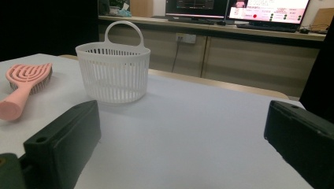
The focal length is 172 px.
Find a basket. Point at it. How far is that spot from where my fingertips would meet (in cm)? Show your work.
Where the fingertips would meet: pixel (180, 104), depth ≈ 11.2 cm
Basket: pixel (114, 75), depth ≈ 29.4 cm
Forward = object depth - fingertip depth = 29.4 - 11.2 = 18.2 cm
Right of the fingertips ≈ -9.8 cm
Down from the fingertips ≈ -3.9 cm
Distance = √(forward² + right² + down²) = √(18.2² + (-9.8)² + (-3.9)²) = 21.0 cm
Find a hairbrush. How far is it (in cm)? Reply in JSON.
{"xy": [25, 83], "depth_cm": 32.2}
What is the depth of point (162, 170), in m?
0.20
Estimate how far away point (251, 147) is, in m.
0.24
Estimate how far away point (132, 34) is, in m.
1.58
